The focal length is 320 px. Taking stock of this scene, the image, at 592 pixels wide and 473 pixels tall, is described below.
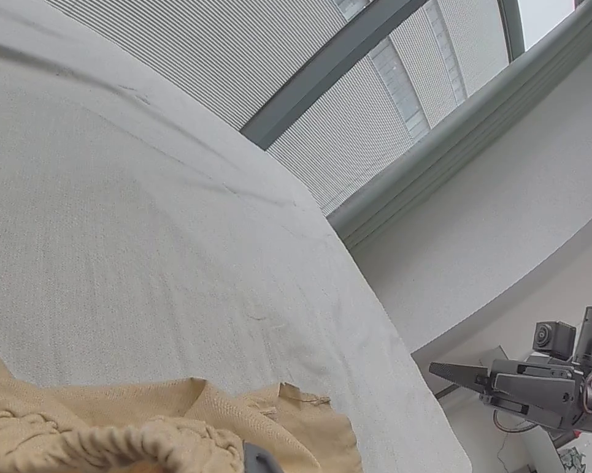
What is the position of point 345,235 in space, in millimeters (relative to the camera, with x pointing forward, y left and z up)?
(1954, -301, 9)

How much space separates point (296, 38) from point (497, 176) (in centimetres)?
145.6

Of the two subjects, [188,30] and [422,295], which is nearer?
[188,30]

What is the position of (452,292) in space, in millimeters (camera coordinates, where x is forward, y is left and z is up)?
(1842, -947, -309)

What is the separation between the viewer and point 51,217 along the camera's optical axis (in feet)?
0.72

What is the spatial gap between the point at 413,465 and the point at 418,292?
154.7 cm

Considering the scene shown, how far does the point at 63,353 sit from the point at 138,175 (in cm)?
28.1

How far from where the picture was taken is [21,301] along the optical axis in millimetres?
155

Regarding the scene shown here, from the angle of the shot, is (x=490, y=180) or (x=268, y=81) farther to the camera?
(x=490, y=180)

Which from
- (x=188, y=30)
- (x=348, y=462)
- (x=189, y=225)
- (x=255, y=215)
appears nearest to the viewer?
(x=348, y=462)

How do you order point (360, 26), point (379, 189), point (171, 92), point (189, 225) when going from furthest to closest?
1. point (379, 189)
2. point (360, 26)
3. point (171, 92)
4. point (189, 225)

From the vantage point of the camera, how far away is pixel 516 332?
212.5 cm

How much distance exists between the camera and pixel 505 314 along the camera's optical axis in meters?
2.19

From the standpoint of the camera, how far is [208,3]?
101.2cm

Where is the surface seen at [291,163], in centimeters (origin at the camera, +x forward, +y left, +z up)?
(159.6, 1.5, 36.5)

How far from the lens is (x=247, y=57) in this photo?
1234 millimetres

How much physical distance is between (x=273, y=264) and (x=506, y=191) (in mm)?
1899

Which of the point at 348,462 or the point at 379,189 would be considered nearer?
the point at 348,462

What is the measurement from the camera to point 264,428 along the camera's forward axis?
0.17 m

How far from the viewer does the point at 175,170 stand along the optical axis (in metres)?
0.48

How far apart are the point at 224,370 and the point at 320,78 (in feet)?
4.38

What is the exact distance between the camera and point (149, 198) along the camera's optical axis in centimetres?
36.8

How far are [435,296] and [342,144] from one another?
1043mm
